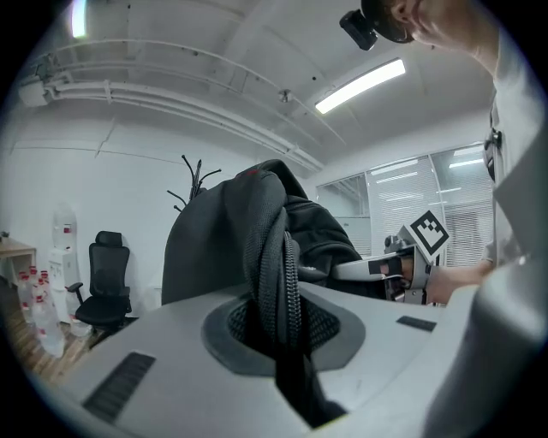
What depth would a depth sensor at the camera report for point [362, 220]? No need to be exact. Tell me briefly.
7 ft.
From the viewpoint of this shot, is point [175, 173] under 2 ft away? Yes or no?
no
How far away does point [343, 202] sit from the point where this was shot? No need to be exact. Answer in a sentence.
The camera is 8 ft from point [343, 202].
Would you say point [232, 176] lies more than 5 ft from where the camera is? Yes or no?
yes
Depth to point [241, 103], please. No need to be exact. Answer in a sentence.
I'd say 6 ft.
